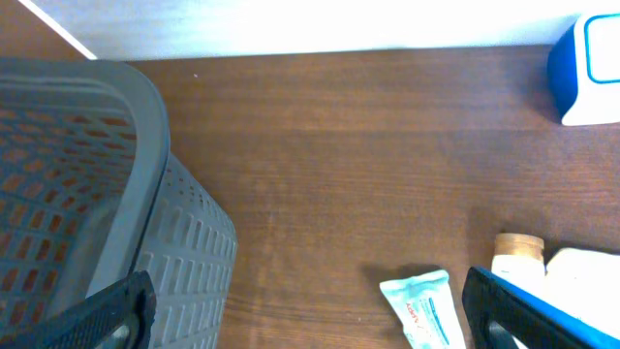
How far to go forward till I'm level with the basket at pixel [74, 125]?
Options: 103 mm | 357 mm | 55 mm | 192 mm
192 mm
Based on the hand-eye camera, up or down to aim at the wipes pack at pixel [418, 295]?
Options: down | up
down
Does the wipes pack at pixel [418, 295] lie on the left-hand or right-hand side of the gripper?
Options: left | right
right
